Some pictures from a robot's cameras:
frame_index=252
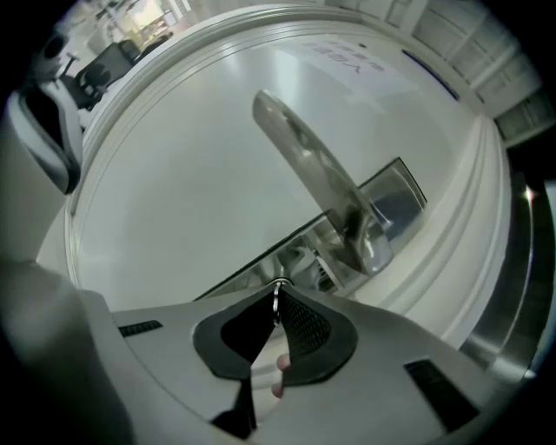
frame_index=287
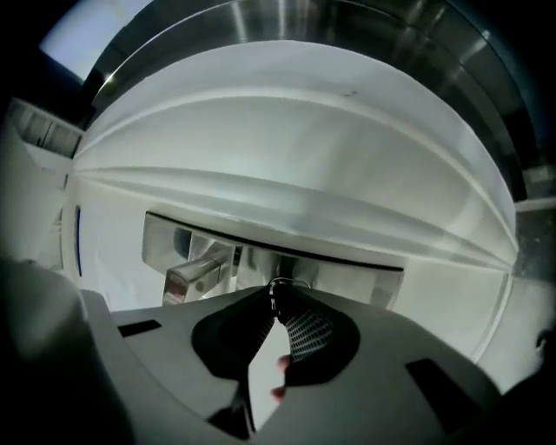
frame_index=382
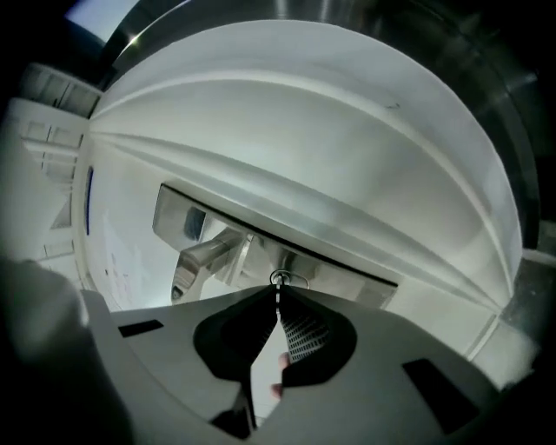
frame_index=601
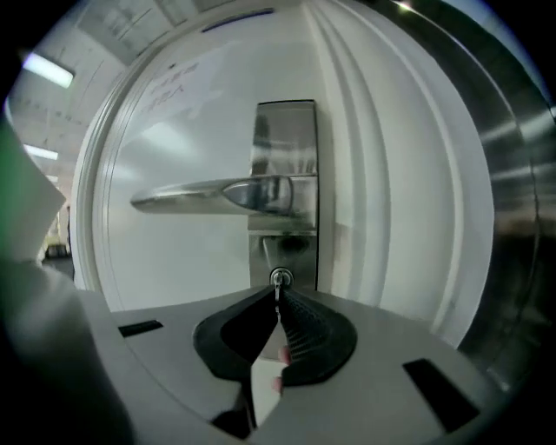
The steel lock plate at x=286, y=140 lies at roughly 119 millimetres from the camera.
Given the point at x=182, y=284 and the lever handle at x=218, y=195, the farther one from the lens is the point at x=182, y=284.
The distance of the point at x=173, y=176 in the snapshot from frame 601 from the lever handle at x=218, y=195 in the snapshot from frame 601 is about 154 millimetres.
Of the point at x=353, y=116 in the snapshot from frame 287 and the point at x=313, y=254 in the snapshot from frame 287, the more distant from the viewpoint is the point at x=313, y=254 in the snapshot from frame 287.
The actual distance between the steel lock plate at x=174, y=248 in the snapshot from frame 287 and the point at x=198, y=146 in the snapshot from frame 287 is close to 110 millimetres.
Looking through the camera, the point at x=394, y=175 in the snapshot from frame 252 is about 113 millimetres away.
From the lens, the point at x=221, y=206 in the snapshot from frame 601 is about 67 millimetres away.
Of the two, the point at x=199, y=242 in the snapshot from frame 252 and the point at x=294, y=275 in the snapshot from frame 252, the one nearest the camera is the point at x=294, y=275 in the snapshot from frame 252.
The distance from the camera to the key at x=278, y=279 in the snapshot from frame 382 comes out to 129 millimetres.
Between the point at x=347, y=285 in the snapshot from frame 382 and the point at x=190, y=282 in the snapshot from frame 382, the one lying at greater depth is the point at x=347, y=285 in the snapshot from frame 382.
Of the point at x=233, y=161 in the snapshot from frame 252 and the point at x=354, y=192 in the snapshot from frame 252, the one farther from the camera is the point at x=233, y=161 in the snapshot from frame 252.
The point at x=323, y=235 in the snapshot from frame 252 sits 113 millimetres from the camera.
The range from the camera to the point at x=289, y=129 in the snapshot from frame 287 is 77 millimetres.
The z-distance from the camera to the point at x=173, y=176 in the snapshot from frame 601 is 150 millimetres.
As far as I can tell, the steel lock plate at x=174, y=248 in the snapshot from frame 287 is 122 millimetres from the camera.
